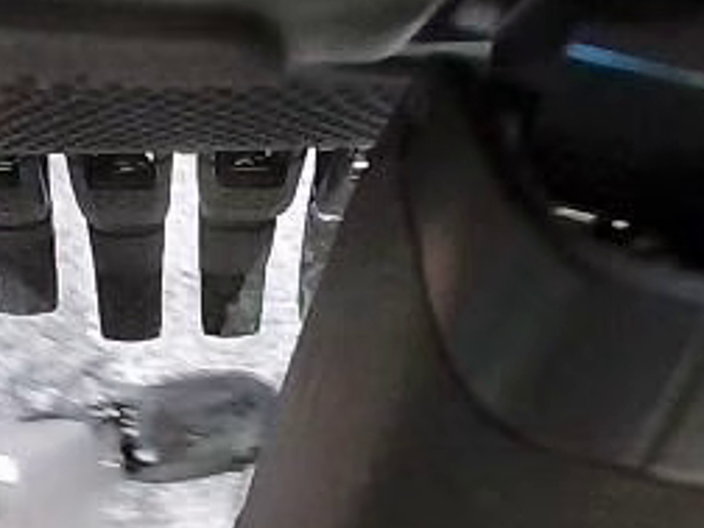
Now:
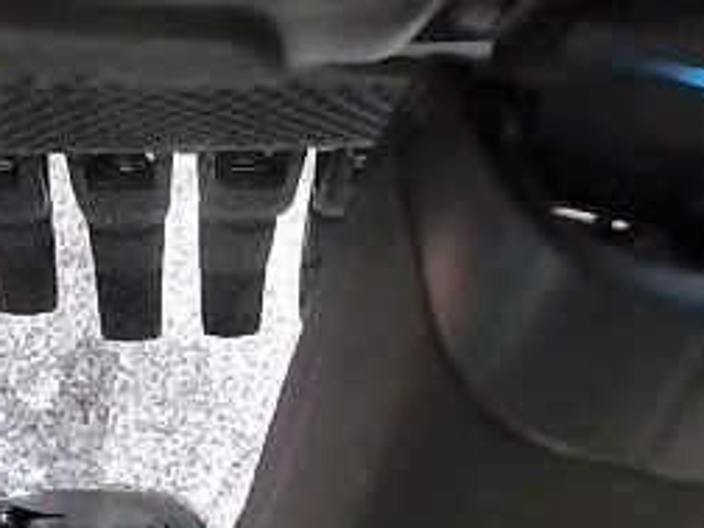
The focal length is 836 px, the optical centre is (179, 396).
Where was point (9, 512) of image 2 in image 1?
[112, 408]
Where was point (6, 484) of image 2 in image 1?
[103, 393]
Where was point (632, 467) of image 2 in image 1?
on the gripper
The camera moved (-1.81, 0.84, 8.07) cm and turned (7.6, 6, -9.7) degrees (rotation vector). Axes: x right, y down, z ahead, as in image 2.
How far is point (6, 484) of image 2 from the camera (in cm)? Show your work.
Match in image 1: (103, 393)
Lens distortion: small
Corrected for the turn = (103, 393) rotated by (-7.6, -6, 9.7) degrees = (5, 484)
Disparity in x = 5 - 6 = -1 px, too small to triangulate
Depth by eye ~ 49.3 cm
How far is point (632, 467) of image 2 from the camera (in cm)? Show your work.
Match in image 1: it moves with the camera, so can't triangulate
Depth by eye ~ 5.3 cm
